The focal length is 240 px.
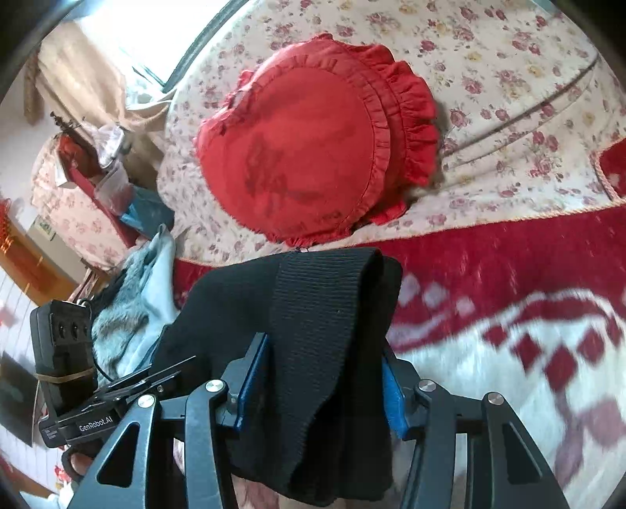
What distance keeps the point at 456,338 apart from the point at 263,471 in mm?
146

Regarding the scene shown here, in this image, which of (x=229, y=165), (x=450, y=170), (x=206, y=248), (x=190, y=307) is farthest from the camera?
(x=206, y=248)

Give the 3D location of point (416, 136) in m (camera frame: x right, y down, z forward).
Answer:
(0.130, -0.180, 0.248)

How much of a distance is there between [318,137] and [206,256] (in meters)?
0.496

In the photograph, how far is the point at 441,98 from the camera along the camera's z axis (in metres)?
0.233

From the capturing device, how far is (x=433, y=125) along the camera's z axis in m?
0.239

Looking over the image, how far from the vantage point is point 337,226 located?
0.364 metres

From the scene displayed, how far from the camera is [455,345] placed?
142mm

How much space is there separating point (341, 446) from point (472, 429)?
0.187ft

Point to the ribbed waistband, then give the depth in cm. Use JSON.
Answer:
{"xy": [313, 313], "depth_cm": 11.0}

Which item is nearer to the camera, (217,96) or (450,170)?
(450,170)

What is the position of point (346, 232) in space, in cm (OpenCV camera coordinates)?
(5.0, -7.1, 37.2)

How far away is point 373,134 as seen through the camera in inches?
9.61

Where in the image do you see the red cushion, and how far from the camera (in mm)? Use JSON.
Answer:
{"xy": [313, 145], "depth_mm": 272}

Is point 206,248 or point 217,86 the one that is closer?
point 217,86

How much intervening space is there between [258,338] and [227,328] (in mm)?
50

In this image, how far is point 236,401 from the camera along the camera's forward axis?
0.074 meters

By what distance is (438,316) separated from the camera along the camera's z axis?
0.540 feet

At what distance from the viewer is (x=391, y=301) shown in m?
0.116
